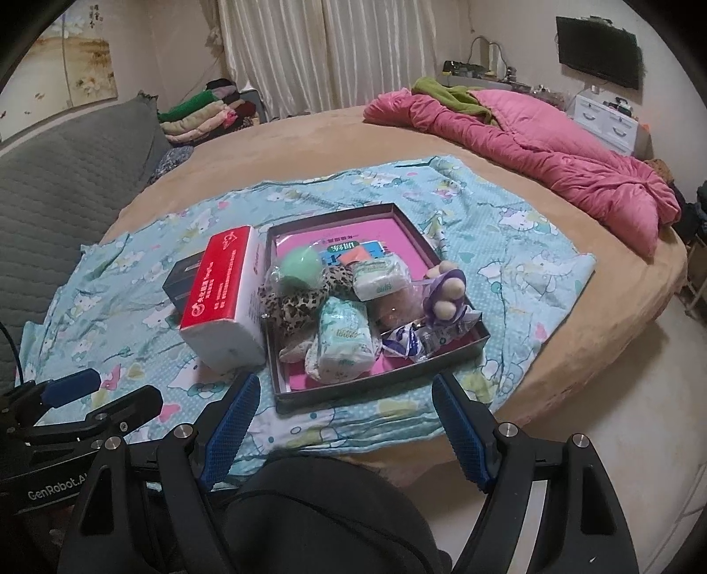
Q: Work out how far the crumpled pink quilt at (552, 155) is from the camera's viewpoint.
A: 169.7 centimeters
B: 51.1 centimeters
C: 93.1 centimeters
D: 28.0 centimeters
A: B
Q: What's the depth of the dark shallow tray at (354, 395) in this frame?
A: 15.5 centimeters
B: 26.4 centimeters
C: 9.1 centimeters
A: B
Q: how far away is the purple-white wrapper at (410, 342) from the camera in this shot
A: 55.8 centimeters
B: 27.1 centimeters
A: B
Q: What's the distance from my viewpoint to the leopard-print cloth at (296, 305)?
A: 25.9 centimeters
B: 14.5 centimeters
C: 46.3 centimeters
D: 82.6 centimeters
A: A
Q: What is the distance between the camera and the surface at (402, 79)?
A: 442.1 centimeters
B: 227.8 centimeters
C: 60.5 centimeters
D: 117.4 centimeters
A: B
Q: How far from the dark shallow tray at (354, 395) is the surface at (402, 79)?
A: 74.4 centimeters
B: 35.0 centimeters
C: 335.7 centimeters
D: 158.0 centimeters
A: C
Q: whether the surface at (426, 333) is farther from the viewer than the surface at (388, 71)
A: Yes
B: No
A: B
